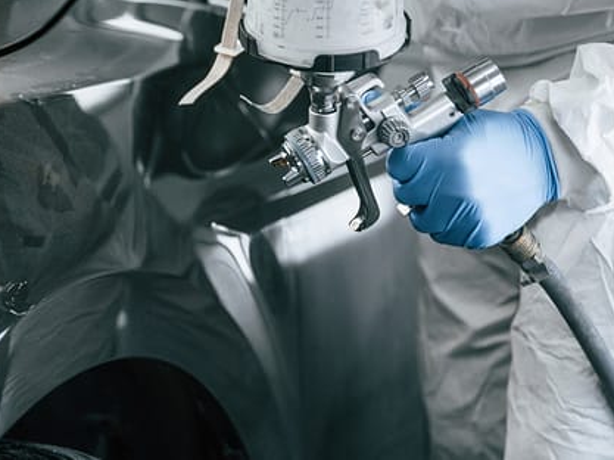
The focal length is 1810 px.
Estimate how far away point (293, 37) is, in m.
1.039
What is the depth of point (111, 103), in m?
1.144
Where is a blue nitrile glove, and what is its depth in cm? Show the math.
Pixel: (476, 179)
Endpoints: (396, 199), (552, 155)
Span in pixels = √((552 − 396)² + (199 − 155)²) = 162 px
Actual span ≈ 10.5 cm
Depth = focal length × actual span ÷ span in pixels = 1810 × 10.5 ÷ 162 = 117.3 cm
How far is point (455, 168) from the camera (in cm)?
115.6
